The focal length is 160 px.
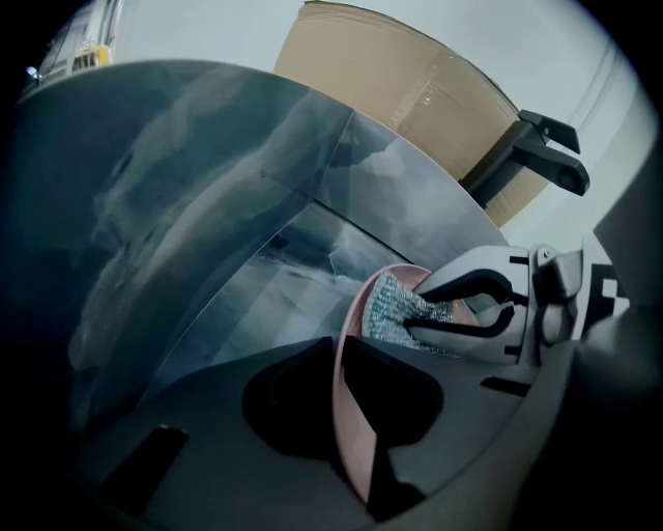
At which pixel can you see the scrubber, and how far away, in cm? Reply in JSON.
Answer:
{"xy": [393, 311], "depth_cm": 12.4}

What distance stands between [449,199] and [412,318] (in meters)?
0.143

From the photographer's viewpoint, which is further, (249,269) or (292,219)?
(292,219)

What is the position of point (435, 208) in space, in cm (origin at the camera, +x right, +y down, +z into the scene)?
(12.6, -6.6, 16.6)

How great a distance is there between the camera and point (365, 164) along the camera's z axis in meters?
0.161

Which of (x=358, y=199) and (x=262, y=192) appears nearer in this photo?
(x=262, y=192)

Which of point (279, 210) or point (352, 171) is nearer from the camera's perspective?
point (279, 210)

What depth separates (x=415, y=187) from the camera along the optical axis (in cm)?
15.8

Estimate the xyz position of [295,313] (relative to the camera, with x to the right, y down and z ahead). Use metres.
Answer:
(-0.028, 0.039, 0.116)

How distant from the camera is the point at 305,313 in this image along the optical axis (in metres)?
0.119

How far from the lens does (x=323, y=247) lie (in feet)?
0.560

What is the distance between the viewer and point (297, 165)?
0.106 m

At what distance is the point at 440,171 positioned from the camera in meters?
0.136

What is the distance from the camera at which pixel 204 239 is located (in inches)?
2.39

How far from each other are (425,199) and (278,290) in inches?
7.40

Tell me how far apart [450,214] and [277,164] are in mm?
196

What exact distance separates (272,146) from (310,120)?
0.118ft

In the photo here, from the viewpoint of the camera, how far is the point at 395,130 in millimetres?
213
